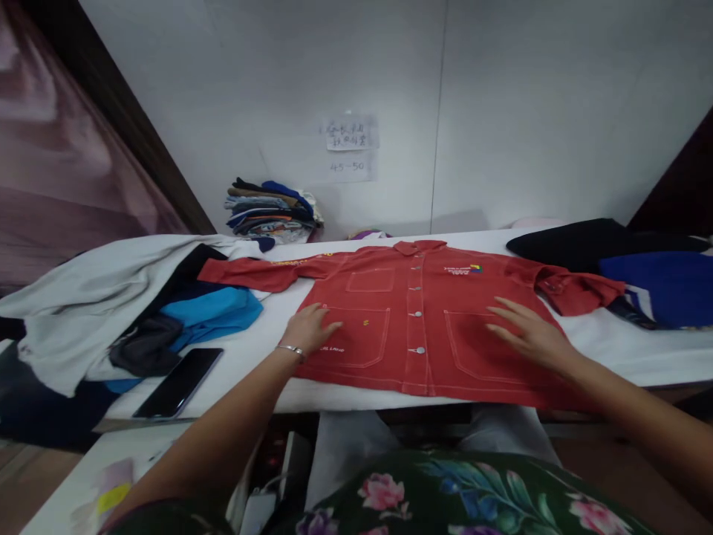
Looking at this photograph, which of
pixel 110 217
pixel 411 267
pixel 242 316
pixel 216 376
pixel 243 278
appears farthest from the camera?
pixel 110 217

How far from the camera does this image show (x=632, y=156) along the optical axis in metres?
1.368

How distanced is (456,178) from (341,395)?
1.687m

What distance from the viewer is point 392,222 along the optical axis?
5.450ft

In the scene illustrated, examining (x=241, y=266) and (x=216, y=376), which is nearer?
(x=216, y=376)

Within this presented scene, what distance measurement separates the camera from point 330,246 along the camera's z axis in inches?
39.84

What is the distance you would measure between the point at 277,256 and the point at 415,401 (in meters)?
0.790

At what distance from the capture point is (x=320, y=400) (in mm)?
394

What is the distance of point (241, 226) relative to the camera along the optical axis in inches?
52.05

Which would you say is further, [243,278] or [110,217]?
[110,217]

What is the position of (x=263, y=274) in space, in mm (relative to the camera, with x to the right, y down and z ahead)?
(-279, 28, 716)

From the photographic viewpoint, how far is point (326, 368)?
17.41 inches

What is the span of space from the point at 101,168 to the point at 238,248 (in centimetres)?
121.2

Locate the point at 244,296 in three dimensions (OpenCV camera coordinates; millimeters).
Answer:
(-293, 100, 623)

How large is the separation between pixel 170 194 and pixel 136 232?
1.710 ft

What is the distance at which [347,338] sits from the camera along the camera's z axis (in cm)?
50.8

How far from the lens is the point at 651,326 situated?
0.437 metres

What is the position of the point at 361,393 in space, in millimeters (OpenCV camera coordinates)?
(9, 284, 390)

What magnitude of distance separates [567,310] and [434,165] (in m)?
1.345

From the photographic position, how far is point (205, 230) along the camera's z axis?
2.137 m

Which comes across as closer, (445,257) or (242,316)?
(242,316)

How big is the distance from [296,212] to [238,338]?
967 mm

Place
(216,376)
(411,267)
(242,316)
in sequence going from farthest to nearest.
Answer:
(411,267), (242,316), (216,376)
